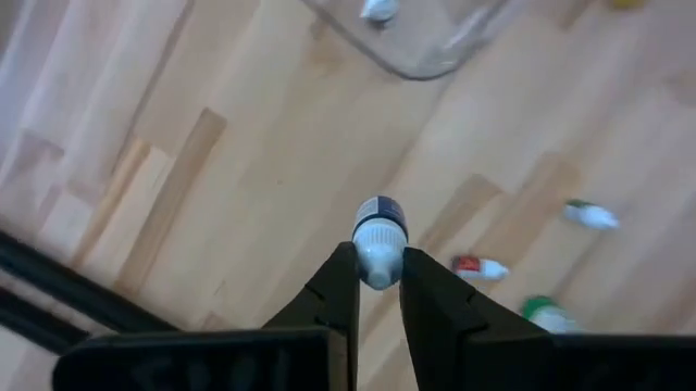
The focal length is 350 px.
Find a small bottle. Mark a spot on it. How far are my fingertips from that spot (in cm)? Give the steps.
Where the fingertips would meet: pixel (383, 260), depth ≈ 11.0 cm
Small bottle: pixel (585, 213), depth ≈ 28.0 cm
Forward = object depth − fingertip depth = 28.0 − 11.0 = 17.0 cm
Right of the fingertips ≈ 17.8 cm
Down from the fingertips ≈ -0.8 cm
Total distance = √(forward² + right² + down²) = √(17.0² + 17.8² + (-0.8)²) = 24.6 cm
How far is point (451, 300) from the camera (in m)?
0.071
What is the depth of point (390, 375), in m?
0.348
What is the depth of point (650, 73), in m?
0.280
